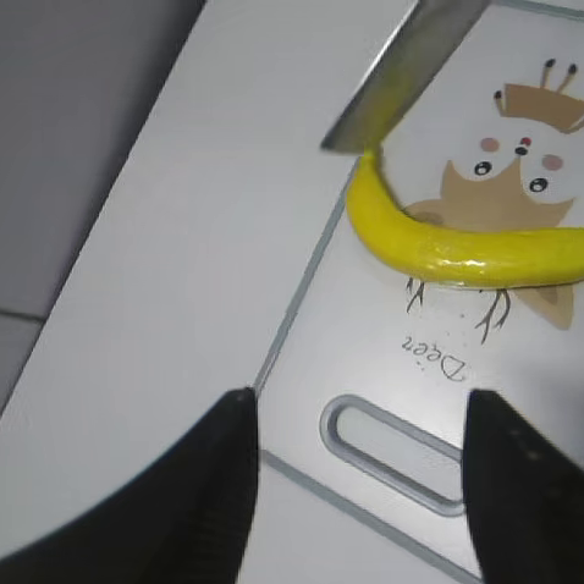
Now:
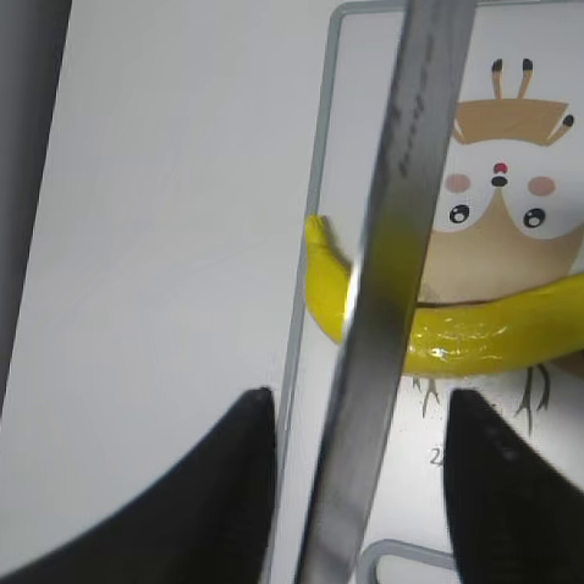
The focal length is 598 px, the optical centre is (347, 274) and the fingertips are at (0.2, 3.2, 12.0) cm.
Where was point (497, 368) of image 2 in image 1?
[474, 282]
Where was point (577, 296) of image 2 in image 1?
[547, 239]
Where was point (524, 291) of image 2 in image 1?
[511, 231]
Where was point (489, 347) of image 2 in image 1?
[471, 264]
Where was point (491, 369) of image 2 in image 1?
[469, 282]
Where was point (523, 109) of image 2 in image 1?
[557, 101]
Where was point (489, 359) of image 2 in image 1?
[470, 273]
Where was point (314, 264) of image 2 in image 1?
[360, 176]
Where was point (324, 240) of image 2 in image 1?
[374, 159]
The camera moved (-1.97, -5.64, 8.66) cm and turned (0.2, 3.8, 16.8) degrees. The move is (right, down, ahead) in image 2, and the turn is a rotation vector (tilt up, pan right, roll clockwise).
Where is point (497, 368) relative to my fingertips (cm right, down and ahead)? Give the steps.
Same point in image 1: (474, 282)
Lens distortion: small
Without the rotation = (474, 282) rotated by (-0.2, -3.8, -16.8) degrees = (431, 253)
Shift in y = 253 − 368 = -115 px
Pixels from centre = 253 − 274 = -21 px
Depth = (focal length × move down − pixels from centre × move ahead) / shift = (598 × (-5.64) − (-21) × 8.66) / (-115) = (-3372.72 − (-181.86)) / (-115) = -3190.86 / (-115) = 27.7 cm
Right of the camera = (x − centre x) × depth / focal length = (497 − 347) × 27.7 / 598 = 6.9 cm
Down from the camera = (y − centre y) × depth / focal length = (368 − 274) × 27.7 / 598 = 4.4 cm
Offset = (right, down, depth) − fingertips = (6.9, 4.4, 27.7) − (0.2, 3.2, 12.0) = (6.7, 1.2, 15.7) cm
Would closing now pinch that exact spot? no
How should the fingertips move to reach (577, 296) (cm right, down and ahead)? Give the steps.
Same point in image 1: (547, 239)
Lens distortion: small
Without the rotation = (547, 239) rotated by (-0.2, -3.8, -16.8) degrees = (486, 192)
Shift in y = 192 − 296 = -104 px
Pixels from centre = 192 − 274 = -82 px
Depth = (focal length × move down − pixels from centre × move ahead) / shift = (598 × (-5.64) − (-82) × 8.66) / (-104) = (-3372.72 − (-710.12)) / (-104) = -2662.6 / (-104) = 25.6 cm
Right of the camera = (x − centre x) × depth / focal length = (577 − 347) × 25.6 / 598 = 9.8 cm
Down from the camera = (y − centre y) × depth / focal length = (296 − 274) × 25.6 / 598 = 0.9 cm
Offset = (right, down, depth) − fingertips = (9.8, 0.9, 25.6) − (0.2, 3.2, 12.0) = (9.6, -2.3, 13.6) cm
Would closing now pinch that exact spot? no
